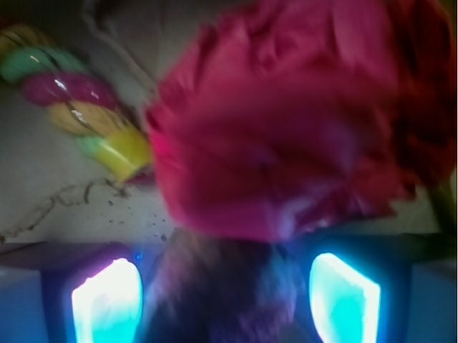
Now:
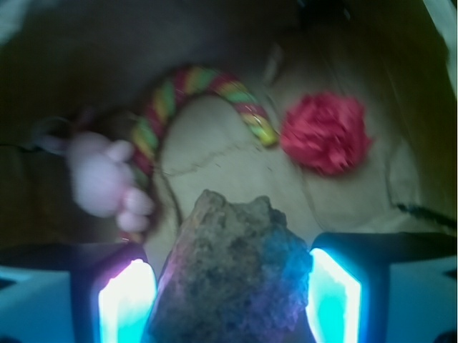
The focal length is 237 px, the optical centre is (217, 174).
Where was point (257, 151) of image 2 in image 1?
[118, 200]
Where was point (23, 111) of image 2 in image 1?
out of view
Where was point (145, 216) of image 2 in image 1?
out of view
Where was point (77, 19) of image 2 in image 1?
out of view
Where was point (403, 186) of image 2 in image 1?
out of view
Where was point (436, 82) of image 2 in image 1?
out of view
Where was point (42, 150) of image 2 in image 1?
out of view
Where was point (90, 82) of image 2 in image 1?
out of view
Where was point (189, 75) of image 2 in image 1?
out of view
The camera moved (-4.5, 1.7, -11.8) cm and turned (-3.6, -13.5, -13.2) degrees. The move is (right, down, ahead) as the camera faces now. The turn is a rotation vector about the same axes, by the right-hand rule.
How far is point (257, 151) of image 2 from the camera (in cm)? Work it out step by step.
Match in image 1: (118, 200)
Lens distortion: small
Without the rotation = (118, 200) rotated by (3.6, 13.5, 13.2) degrees = (177, 168)
Shift in x = 177 - 257 = -80 px
Pixels from centre = 177 - 217 = -40 px
Depth = (focal length * move right - pixels from centre * move ahead) / shift = (237 * (-4.5) - (-40) * (-11.8)) / (-80) = (-1066.5 - 472) / (-80) = -1538.5 / (-80) = 19.2 cm
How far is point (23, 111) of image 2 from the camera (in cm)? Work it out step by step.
Match in image 1: out of view, so can't triangulate
Depth by eye: about 15.4 cm
